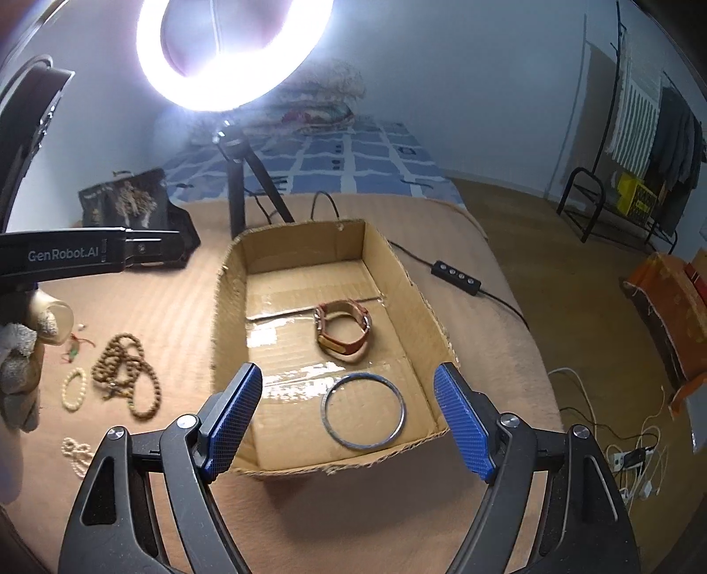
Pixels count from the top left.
* **the red-strapped watch @ (343,329) depth from viewpoint:** 279 mm
* **the shallow cardboard box @ (230,309) z-depth:** 247 mm
* **camera range to the spot at pixel (442,284):** 340 mm
* **the inline switch @ (458,277) camera depth:** 333 mm
* **the spot at pixel (225,84) distance from viewpoint:** 206 mm
